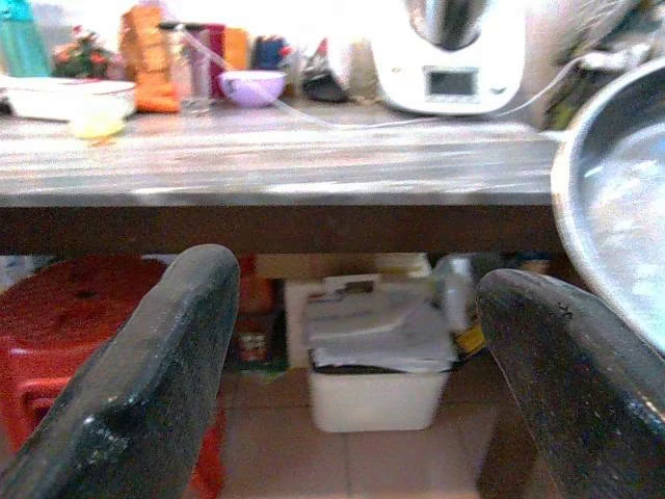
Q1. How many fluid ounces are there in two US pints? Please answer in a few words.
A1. 32 US fluid ounces

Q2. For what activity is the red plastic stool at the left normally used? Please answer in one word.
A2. Sitting

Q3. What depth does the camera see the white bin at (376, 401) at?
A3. About 940 mm.

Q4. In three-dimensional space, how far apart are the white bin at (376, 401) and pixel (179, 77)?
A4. About 771 mm.

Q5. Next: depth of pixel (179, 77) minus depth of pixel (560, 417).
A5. About 671 mm.

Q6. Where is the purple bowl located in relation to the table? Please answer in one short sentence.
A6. The purple bowl is on the table.

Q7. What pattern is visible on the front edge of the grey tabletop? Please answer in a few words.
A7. Horizontal streaks

